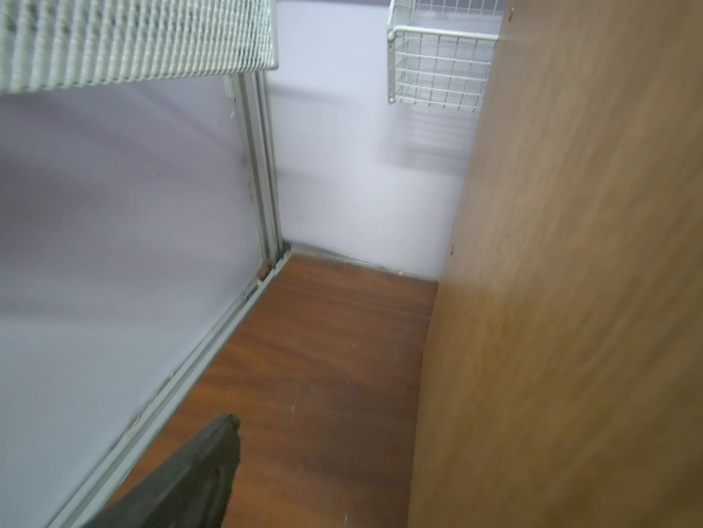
In this image, the depth of the point at (66, 398) is roughly 27.0 cm.
Measured from the camera, the point at (133, 286) is 31.1 cm away.
The point at (150, 374) has a depth from the camera of 34.6 cm.
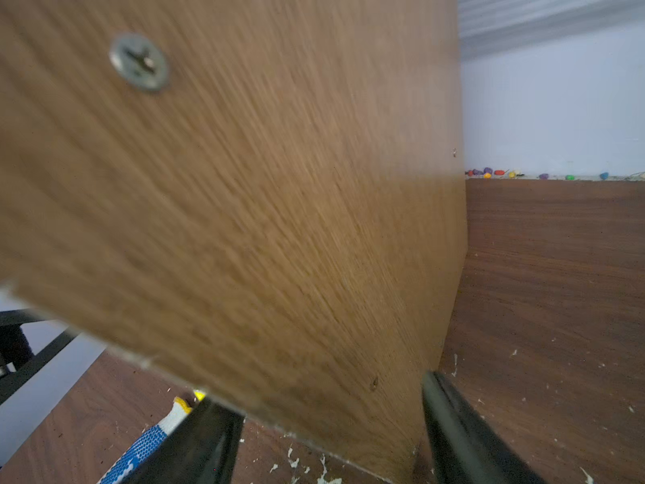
In this image, the depth of the point at (43, 127) is roughly 4.0 cm.
Measured from the camera, the point at (280, 194) is 7.6 cm away.
The point at (548, 382) has a depth from the camera of 24.7 cm.
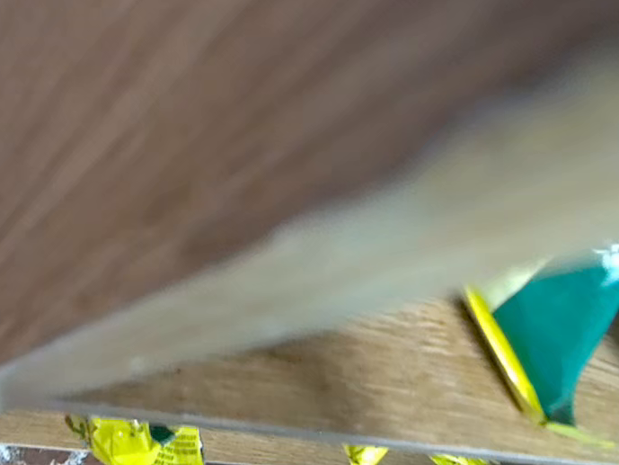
In this image, the depth of the point at (542, 397) is roughly 16.4 cm.
Measured from the camera, the point at (506, 336) is 16.4 cm away.
The point at (460, 391) has a depth from the camera of 15.4 cm.
